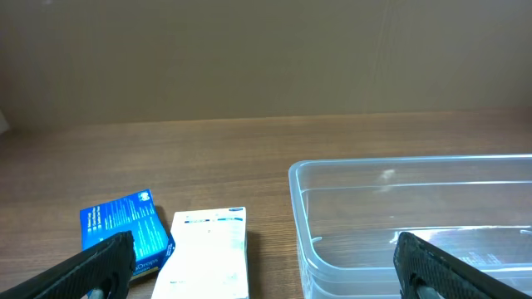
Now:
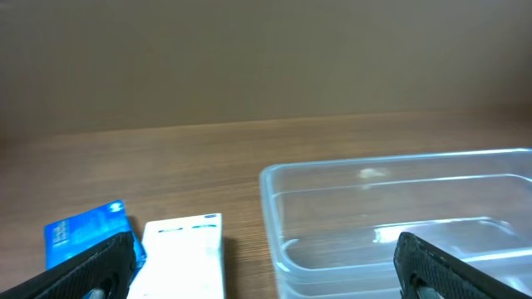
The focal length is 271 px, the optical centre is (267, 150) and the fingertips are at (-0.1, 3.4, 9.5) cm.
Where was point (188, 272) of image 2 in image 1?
[214, 263]
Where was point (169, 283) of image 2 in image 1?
[196, 273]
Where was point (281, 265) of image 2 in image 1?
[310, 262]
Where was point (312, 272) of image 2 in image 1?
[343, 270]
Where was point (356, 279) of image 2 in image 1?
[388, 281]
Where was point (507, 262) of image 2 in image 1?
out of view
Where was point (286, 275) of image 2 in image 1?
[315, 272]
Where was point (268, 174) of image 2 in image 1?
[296, 170]
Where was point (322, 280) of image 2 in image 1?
[352, 279]
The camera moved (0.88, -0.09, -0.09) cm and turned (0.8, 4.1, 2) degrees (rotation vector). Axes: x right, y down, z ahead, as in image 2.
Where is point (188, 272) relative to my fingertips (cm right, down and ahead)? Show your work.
Match in image 1: (214, 263)
Lens distortion: small
With the camera's turn undone = (214, 263) rotated by (-0.8, -4.1, -2) degrees = (197, 272)
Disparity in x = 197 - 188 = 9 px, too small to triangulate
Depth ≈ 23.7 cm
Right of the camera = (x - centre x) · depth / focal length = (188 - 267) · 23.7 / 271 = -6.9 cm
Down from the camera = (y - centre y) · depth / focal length = (272 - 150) · 23.7 / 271 = 10.7 cm
Offset = (right, down, depth) - fingertips = (-6.9, 10.7, 23.7) - (-0.1, 3.4, 9.5) = (-6.8, 7.3, 14.2) cm
Between the fingers? no
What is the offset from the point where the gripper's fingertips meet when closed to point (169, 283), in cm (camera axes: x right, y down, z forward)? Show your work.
Match in image 1: (196, 273)
Lens distortion: small
With the camera's turn undone = (196, 273) rotated by (-0.8, -4.1, -2) degrees = (179, 283)
Disparity in x = 179 - 169 = 10 px
Pixels from centre = 179 - 267 = -88 px
Depth = (focal length · move right - pixels from centre · move ahead) / disparity = (271 · 0.88 - (-88) · (-0.09)) / 10 = (238.48 - 7.92) / 10 = 230.56 / 10 = 23.1 cm
Right of the camera ≈ -8.3 cm
Down from the camera ≈ 11.6 cm
Offset = (right, down, depth) - fingertips = (-8.3, 11.6, 23.1) - (-0.1, 3.4, 9.5) = (-8.2, 8.2, 13.6) cm
Between the fingers? no
